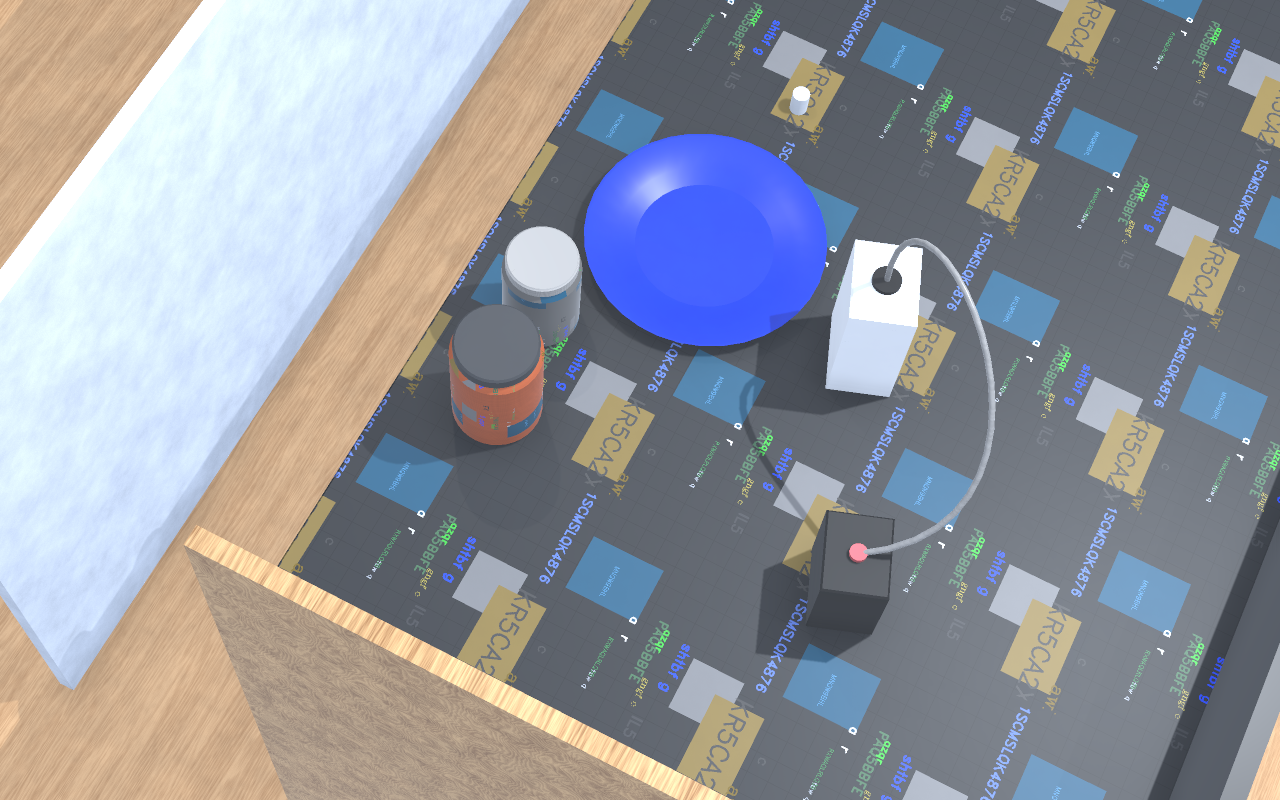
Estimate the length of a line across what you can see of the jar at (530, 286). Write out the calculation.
True size ≈ 7.5 cm
Endpoints: (502, 286), (580, 286)
Size in pixels = 580 − 502 = 78 px
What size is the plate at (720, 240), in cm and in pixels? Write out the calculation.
True size ≈ 25.0 cm
Endpoints: (584, 240), (826, 240)
Size in pixels = 826 − 584 = 242 px
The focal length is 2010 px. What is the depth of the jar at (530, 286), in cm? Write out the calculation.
Distance from the camera = focal length × true size ÷ size in pixels = 2010 × 7.5 ÷ 78 = 193.3 cm
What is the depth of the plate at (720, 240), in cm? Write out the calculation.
Distance from the camera = focal length × true size ÷ size in pixels = 2010 × 25.0 ÷ 242 = 207.6 cm
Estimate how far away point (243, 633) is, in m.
1.827
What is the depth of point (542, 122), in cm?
291.6
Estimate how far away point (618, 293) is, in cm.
203.7
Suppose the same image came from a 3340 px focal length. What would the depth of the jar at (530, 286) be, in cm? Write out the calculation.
Distance from the camera = focal length × true size ÷ size in pixels = 3340 × 7.5 ÷ 78 = 321.2 cm
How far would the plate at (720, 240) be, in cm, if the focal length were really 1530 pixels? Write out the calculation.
Distance from the camera = focal length × true size ÷ size in pixels = 1530 × 25.0 ÷ 242 = 158.1 cm
